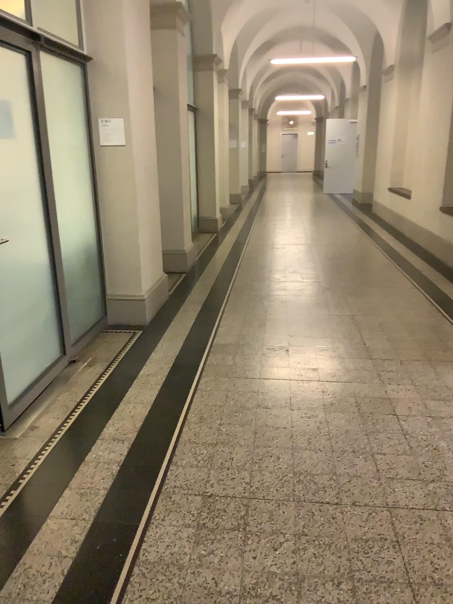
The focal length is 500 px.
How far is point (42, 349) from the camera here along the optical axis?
129 inches

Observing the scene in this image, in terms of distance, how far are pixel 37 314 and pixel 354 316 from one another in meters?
2.72

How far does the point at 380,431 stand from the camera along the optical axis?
273cm

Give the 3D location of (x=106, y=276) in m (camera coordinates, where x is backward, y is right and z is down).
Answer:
(-4.50, -1.07, -0.17)

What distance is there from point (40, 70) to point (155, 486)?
2519 mm

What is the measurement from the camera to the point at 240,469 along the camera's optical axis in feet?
7.96

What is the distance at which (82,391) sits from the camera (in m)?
3.22

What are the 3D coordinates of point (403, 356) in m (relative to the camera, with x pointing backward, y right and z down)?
(-3.72, 1.32, 0.45)

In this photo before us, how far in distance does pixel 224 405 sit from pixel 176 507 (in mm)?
926

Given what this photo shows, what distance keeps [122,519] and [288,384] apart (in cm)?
150

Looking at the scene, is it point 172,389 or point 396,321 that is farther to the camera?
point 396,321

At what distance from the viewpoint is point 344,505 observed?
217 cm

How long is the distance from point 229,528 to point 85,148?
324 centimetres

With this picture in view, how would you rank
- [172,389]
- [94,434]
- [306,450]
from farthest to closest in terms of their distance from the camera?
1. [172,389]
2. [94,434]
3. [306,450]

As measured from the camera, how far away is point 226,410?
299cm

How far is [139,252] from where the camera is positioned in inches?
173

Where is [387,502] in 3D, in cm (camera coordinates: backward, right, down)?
(-218, 70, 90)

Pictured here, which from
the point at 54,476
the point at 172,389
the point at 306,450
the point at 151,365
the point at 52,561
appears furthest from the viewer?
the point at 151,365

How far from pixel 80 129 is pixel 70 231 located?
856 mm

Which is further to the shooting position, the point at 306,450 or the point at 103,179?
the point at 103,179

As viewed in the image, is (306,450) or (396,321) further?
(396,321)

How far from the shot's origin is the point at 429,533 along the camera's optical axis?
2018mm

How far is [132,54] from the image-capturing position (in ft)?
13.0
